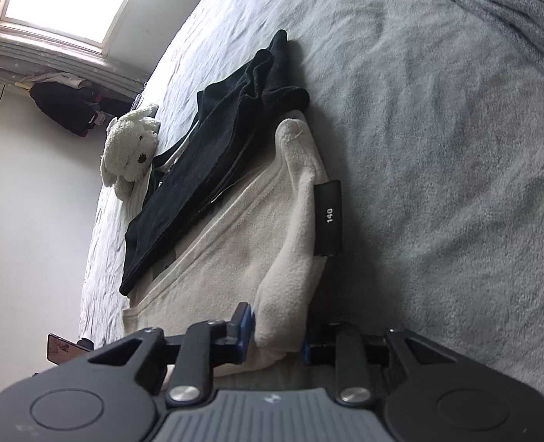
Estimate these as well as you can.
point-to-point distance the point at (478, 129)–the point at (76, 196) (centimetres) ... 246
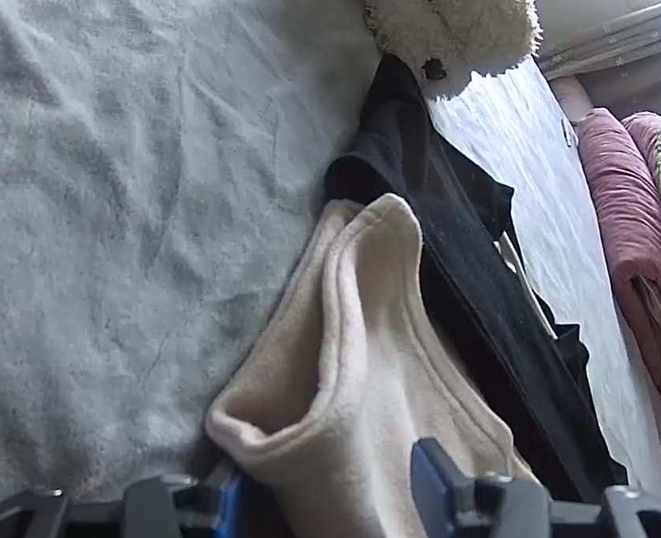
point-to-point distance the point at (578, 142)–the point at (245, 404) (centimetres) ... 140
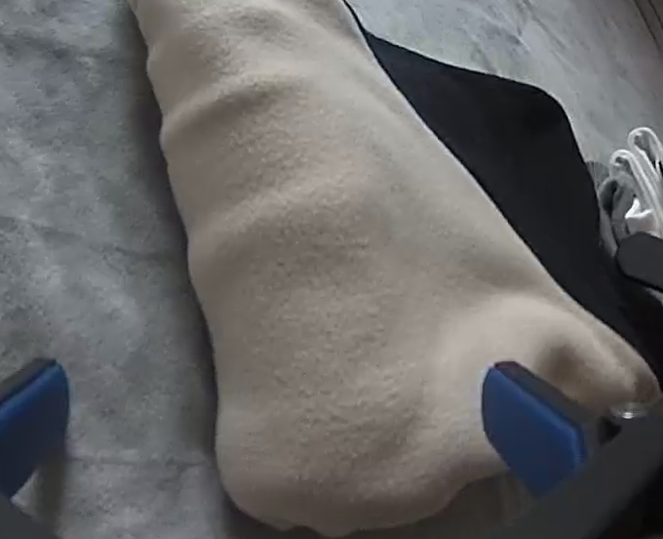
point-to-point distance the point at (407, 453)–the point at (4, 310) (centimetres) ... 9
